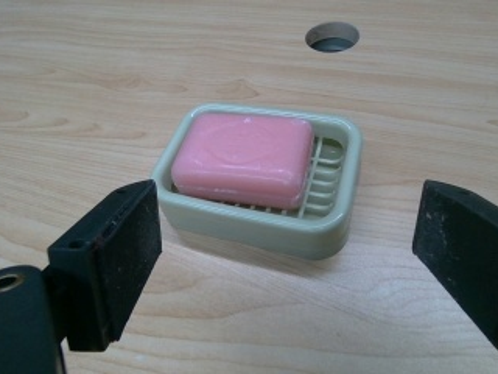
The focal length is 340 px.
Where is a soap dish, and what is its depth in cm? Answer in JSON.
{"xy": [262, 217], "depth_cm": 18.2}
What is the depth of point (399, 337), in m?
0.168
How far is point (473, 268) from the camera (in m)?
0.077
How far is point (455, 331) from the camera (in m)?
0.166
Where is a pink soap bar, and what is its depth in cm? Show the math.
Pixel: (243, 159)
Endpoints: (180, 149), (308, 166)
Size in the image = sqrt((308 - 180)**2 + (166 - 149)**2) = 129 px
True size ~ 7.6 cm
Distance from the camera = focal length * true size / size in the image = 340 * 7.6 / 129 = 20.0 cm
